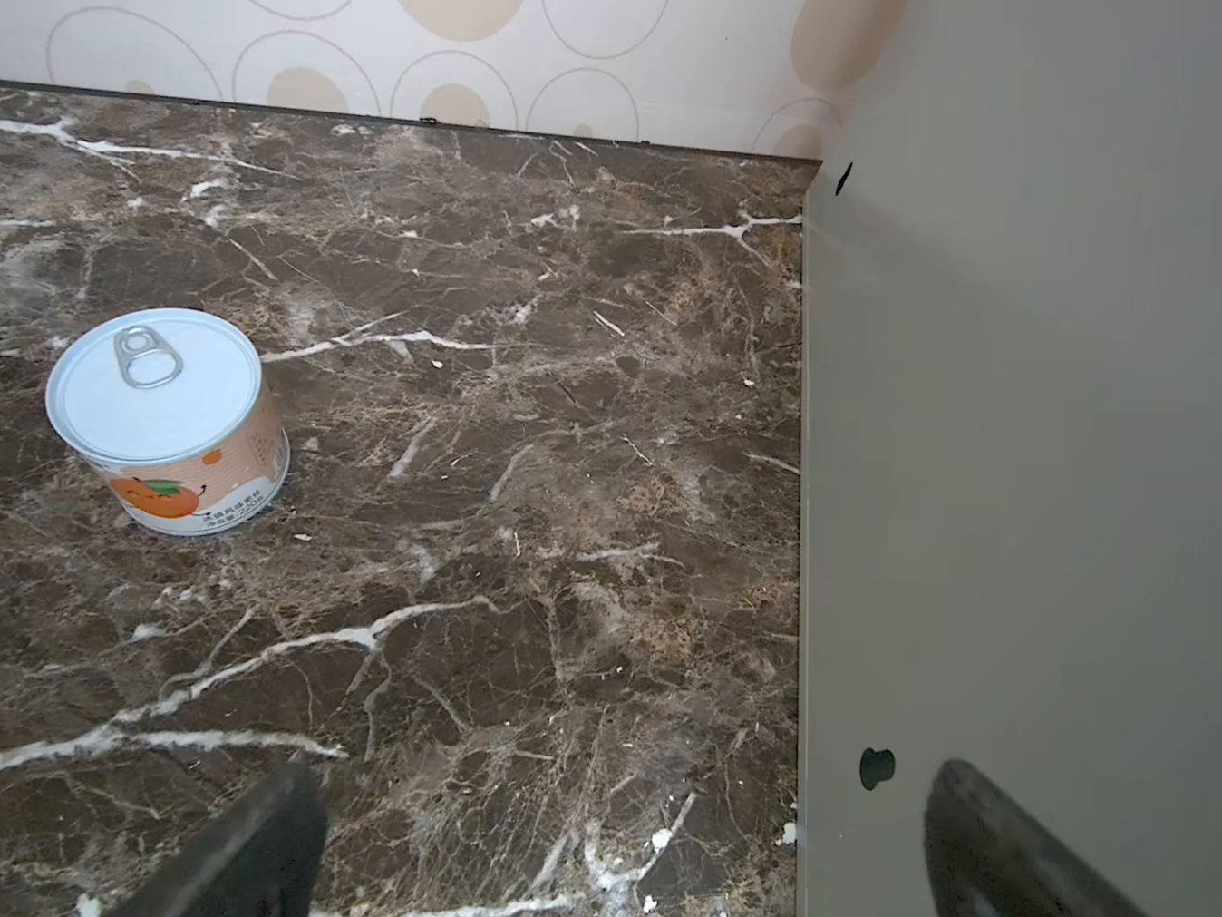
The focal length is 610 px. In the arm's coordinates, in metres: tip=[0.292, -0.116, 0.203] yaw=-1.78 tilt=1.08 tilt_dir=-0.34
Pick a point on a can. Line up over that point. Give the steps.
Can: at (160, 398)
Spot straight below the gripper: (503, 865)
Gap right in the picture ≈ -0.160 m
Gap up in the picture ≈ 0.150 m
Picture right, in the arm's axes = (cos(yaw), sin(yaw)) = (cos(-1.78), sin(-1.78)) = (-0.208, -0.978)
Picture up, in the arm's axes = (-sin(yaw), cos(yaw)) = (0.978, -0.208)
Move = gap right * picture right + gap up * picture up = -0.160 * (-0.208, -0.978) + 0.150 * (0.978, -0.208) = (0.180, 0.125) m
New position = tip + move = (0.292, -0.116) + (0.180, 0.125) = (0.472, 0.009) m
Length of the move = sqrt(0.180^2 + 0.125^2) = 0.219 m
Lined up to begin with (within 0.02 m)? 0.219 >= 0.02, so no
